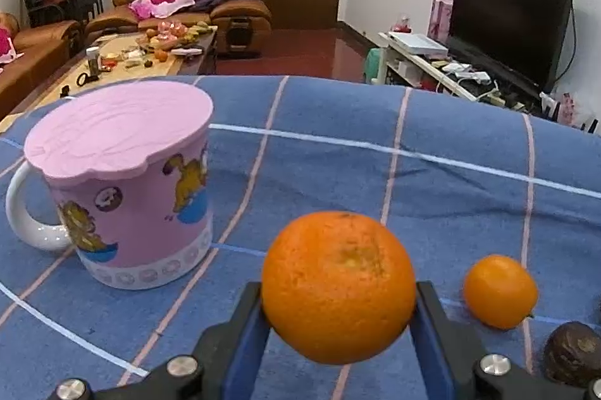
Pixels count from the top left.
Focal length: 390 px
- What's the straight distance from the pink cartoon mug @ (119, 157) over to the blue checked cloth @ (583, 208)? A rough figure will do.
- 26 centimeters or so.
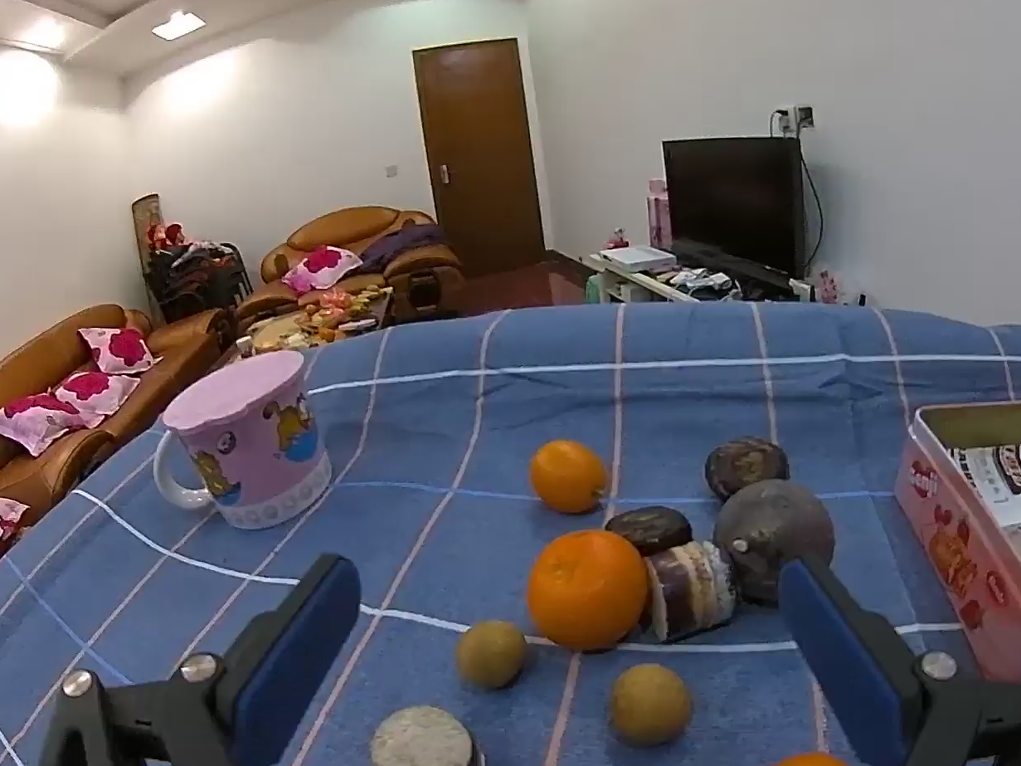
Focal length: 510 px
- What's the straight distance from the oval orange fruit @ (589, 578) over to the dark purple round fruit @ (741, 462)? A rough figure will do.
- 11 centimeters or so.
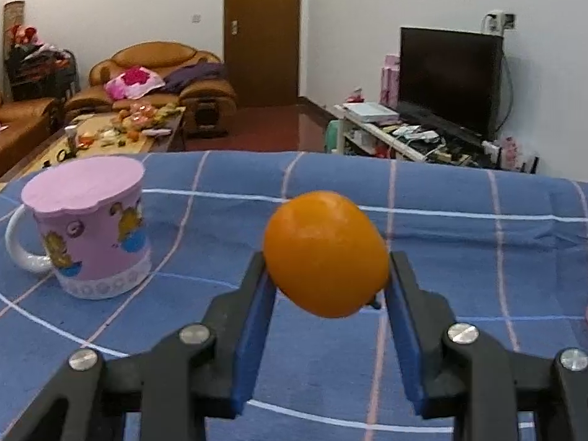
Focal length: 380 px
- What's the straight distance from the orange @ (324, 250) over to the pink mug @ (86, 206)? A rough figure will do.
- 18 centimeters or so.
